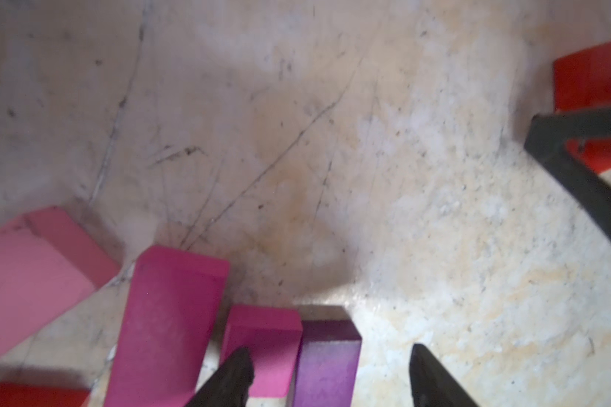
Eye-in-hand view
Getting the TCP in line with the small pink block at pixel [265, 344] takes 2.5 cm to the left and 0.1 cm up.
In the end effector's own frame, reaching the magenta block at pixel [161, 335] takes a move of 5.8 cm to the left, 1.4 cm up and 0.2 cm back.
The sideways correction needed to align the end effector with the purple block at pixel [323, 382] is 0.2 cm to the left.
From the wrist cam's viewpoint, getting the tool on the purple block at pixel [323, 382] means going down.
